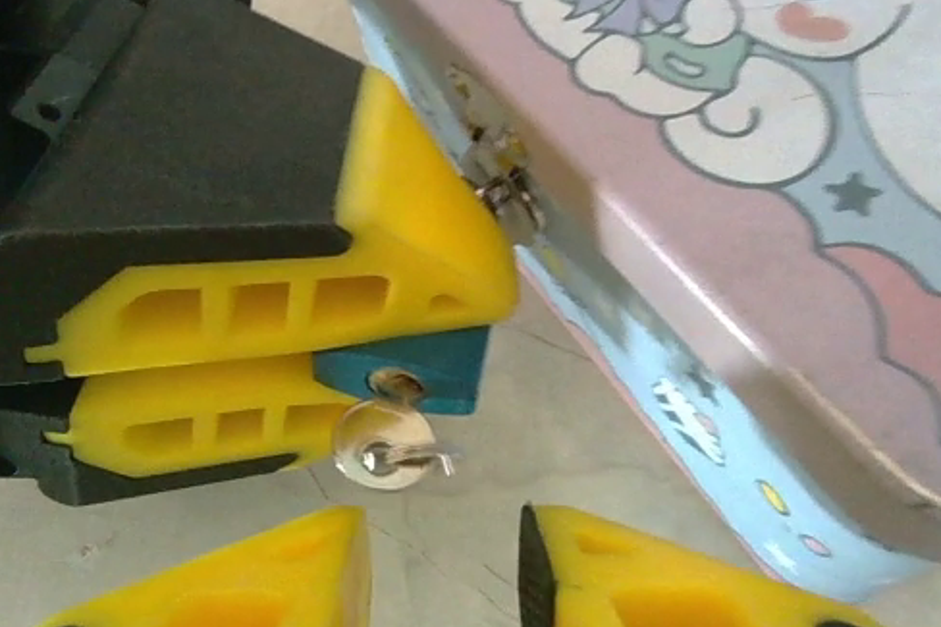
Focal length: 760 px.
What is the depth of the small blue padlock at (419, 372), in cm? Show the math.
True size ≈ 2.4 cm
Edge pixels: (315, 372), (483, 372)
Size in the image = 483 − 315 = 168 px
Distance from the camera = focal length × true size ÷ size in the image = 760 × 2.4 ÷ 168 = 10.9 cm
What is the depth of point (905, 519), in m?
0.071
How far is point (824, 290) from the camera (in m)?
0.082
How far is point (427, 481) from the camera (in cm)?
15.8
